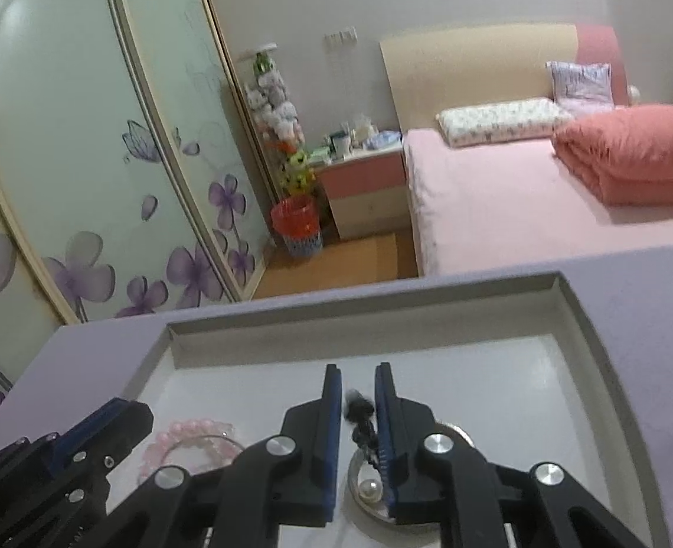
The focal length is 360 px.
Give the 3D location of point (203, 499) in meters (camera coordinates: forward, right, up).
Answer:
(0.063, -0.029, -0.047)

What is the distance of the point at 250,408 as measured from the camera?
0.239m

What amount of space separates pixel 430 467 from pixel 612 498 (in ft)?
0.444

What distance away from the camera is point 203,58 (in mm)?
1635

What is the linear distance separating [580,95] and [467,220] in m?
1.338

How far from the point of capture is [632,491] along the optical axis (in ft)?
0.327

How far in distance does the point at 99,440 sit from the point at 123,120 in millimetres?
1378

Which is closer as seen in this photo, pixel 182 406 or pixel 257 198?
pixel 182 406

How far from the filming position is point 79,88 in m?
0.880

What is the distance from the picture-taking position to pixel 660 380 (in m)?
0.148

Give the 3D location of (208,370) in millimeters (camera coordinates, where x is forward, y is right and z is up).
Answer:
(285, -108, -80)

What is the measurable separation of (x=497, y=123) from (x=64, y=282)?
70.04 inches

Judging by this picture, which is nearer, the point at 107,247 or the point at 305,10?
the point at 107,247

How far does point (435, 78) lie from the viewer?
1731 mm

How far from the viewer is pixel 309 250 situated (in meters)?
1.995

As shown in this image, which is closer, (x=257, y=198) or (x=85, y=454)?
(x=85, y=454)

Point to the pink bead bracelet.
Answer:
(181, 430)

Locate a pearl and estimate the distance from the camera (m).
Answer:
[370, 490], 0.157 m

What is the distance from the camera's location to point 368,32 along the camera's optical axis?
5.576ft
